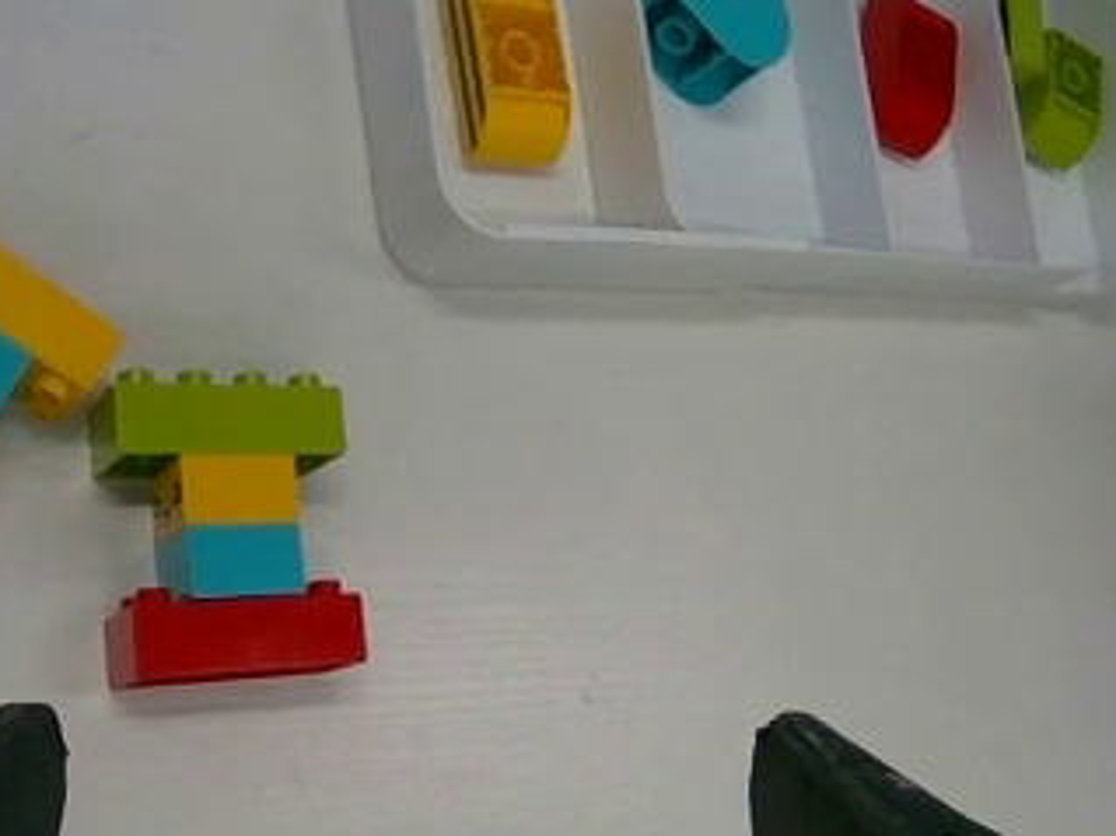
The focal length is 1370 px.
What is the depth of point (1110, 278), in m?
0.56
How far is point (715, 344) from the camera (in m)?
0.48
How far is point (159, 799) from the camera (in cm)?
36.8
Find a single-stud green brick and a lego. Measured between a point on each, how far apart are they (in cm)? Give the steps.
Single-stud green brick: pixel (1065, 106), depth ≈ 55.3 cm
Lego: pixel (505, 68), depth ≈ 42.9 cm
Gap in the image plane ≈ 23.5 cm
Depth gap = 55.3 - 42.9 = 12.4 cm
Distance = √(gap in the image plane² + depth gap²) = √(23.5² + 12.4²) = 26.6 cm
